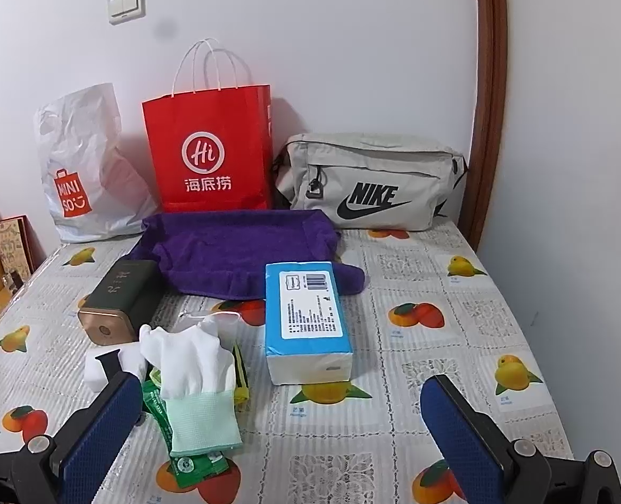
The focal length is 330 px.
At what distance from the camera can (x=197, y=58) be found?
59.1cm

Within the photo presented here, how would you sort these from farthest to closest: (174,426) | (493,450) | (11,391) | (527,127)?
(527,127), (11,391), (174,426), (493,450)

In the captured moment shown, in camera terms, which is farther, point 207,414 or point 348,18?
point 348,18

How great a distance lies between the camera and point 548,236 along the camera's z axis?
20.07 inches

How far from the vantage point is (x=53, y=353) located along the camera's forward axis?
346 mm

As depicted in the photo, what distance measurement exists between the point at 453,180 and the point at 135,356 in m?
0.678

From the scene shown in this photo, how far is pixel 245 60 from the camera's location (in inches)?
23.82

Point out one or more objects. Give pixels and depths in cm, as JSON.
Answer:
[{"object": "blue-wrapped tissue pack", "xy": [307, 324], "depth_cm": 34.5}, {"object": "red paper bag", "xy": [212, 154], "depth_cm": 58.4}, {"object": "grey fabric waist bag", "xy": [371, 181], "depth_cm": 60.4}, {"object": "spread purple towel", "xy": [243, 250], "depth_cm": 57.1}, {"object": "white plastic shopping bag", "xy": [84, 170], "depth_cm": 49.7}]

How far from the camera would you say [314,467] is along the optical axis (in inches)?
10.14

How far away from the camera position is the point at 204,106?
21.15 inches

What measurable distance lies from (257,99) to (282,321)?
40.4 cm

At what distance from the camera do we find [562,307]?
1.515 ft

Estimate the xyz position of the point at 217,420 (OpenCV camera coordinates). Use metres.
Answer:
(-0.084, 0.155, 0.265)

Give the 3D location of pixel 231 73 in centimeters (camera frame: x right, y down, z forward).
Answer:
(-15.9, -39.0, 61.7)

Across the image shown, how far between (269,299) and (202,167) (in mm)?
349

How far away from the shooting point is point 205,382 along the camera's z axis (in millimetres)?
279

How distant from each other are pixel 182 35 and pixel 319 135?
1.259ft

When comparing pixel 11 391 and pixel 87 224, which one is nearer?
pixel 11 391
